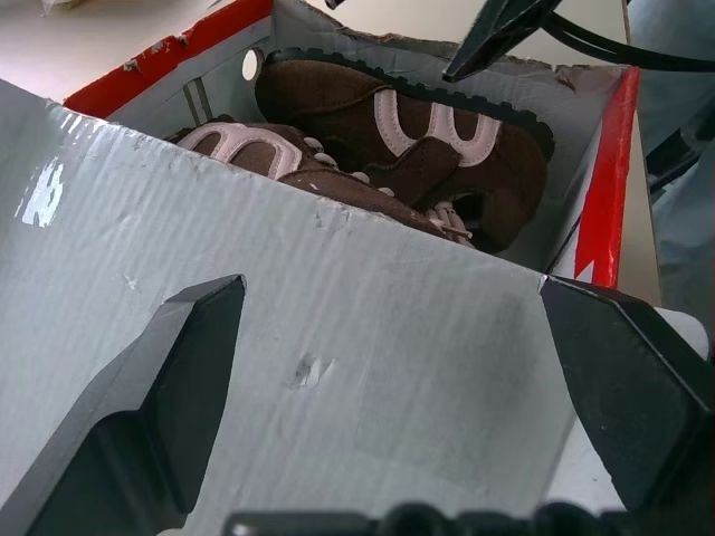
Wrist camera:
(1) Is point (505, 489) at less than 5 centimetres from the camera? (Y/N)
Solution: N
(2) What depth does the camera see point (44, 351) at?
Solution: 13.4 centimetres
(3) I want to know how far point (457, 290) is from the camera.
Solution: 12.0 centimetres
